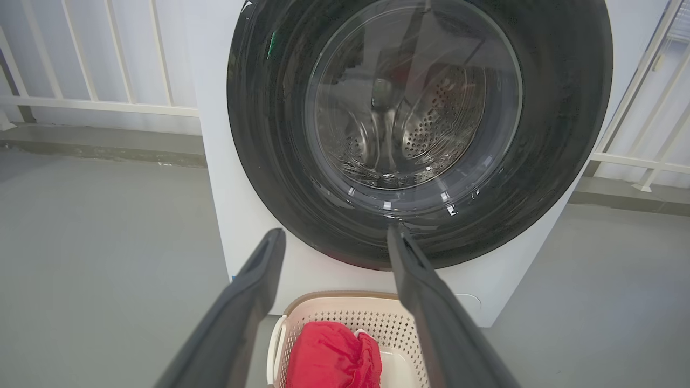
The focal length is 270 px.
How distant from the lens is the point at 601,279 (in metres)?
0.75

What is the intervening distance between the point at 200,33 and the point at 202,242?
0.59 meters

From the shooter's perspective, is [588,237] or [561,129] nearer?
[561,129]

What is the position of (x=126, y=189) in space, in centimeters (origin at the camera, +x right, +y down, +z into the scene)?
(-75.2, 0.9, 91.4)

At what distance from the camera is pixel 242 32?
0.909 ft

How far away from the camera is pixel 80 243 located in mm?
687

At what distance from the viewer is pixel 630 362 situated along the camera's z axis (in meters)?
0.54

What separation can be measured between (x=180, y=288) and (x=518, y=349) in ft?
2.49

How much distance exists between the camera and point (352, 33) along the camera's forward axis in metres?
0.31

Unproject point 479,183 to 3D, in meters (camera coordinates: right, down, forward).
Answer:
(0.202, -0.006, 0.390)

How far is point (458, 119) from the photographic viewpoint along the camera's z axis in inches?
15.07

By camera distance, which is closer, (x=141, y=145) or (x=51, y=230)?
(x=51, y=230)

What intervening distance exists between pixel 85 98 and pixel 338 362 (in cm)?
138.3

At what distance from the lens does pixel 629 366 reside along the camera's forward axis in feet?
1.74

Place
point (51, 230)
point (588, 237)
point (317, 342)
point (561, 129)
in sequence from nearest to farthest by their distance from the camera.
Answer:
point (561, 129) → point (317, 342) → point (51, 230) → point (588, 237)

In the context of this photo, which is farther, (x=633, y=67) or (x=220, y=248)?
(x=220, y=248)

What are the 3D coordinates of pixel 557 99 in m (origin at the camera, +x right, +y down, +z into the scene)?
(0.251, -0.103, 0.301)

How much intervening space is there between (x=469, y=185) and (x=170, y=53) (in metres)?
1.11

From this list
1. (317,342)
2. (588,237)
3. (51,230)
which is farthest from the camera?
(588,237)

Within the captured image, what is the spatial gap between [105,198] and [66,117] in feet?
2.12

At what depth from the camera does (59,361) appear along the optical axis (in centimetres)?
44.2

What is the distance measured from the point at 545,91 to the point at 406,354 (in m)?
0.50

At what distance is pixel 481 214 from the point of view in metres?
0.39
